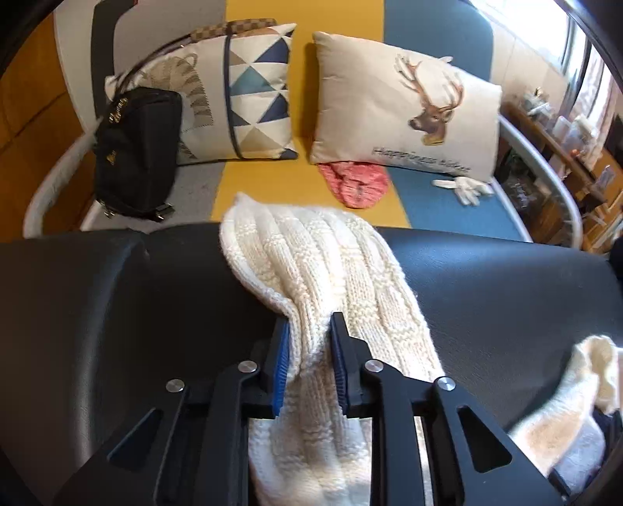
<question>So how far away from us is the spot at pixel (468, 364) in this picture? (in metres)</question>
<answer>0.125 metres</answer>
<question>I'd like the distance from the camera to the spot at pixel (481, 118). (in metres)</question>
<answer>0.384 metres</answer>
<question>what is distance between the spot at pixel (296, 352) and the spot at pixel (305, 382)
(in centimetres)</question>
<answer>1.5 centimetres</answer>
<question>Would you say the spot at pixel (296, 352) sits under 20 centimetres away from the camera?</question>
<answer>yes</answer>
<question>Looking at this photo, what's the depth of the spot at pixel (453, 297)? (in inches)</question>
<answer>5.9 inches</answer>
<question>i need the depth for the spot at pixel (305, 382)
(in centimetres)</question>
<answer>10.0 centimetres</answer>
